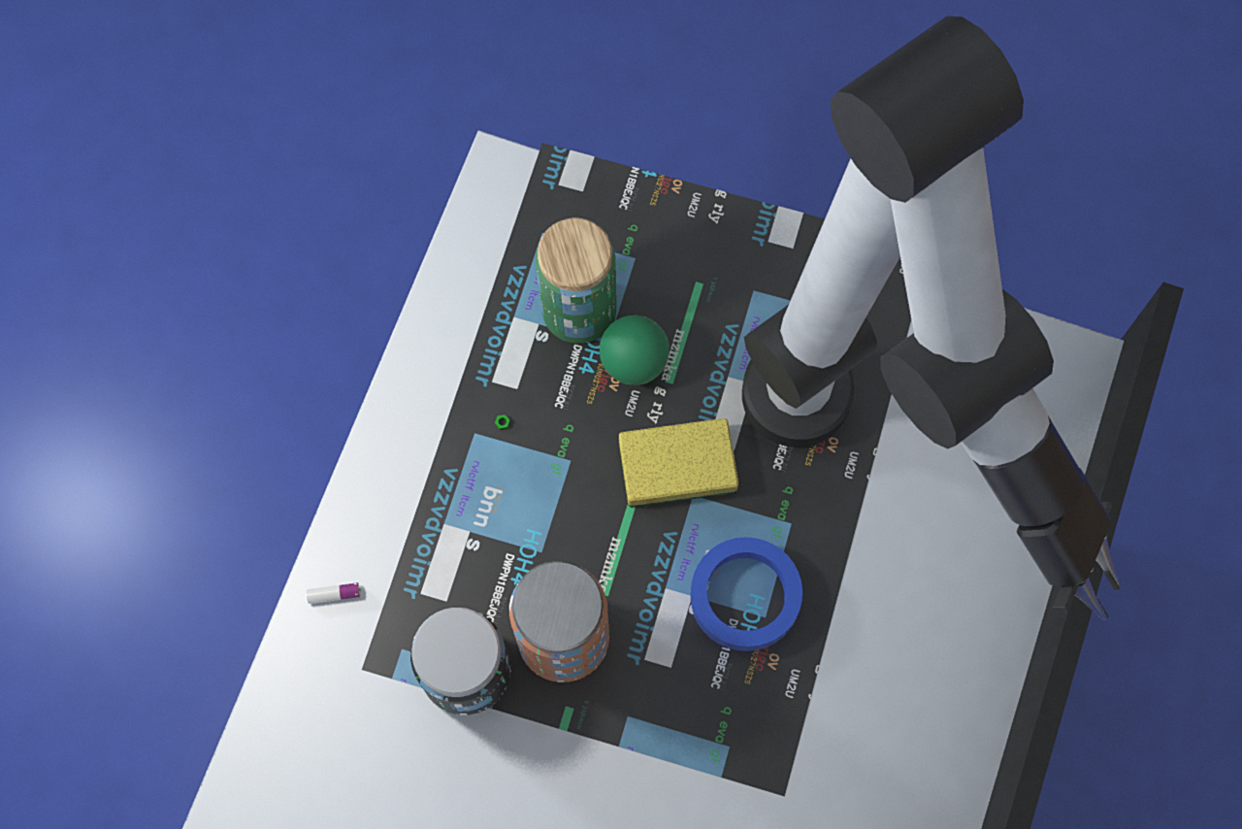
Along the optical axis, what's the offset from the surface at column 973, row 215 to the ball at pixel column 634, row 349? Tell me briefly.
0.57 m more distance.

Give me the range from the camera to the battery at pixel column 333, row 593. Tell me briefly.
Roughly 1.74 m.

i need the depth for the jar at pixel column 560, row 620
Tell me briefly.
Maybe 1.59 m.

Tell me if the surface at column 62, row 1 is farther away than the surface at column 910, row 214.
Yes

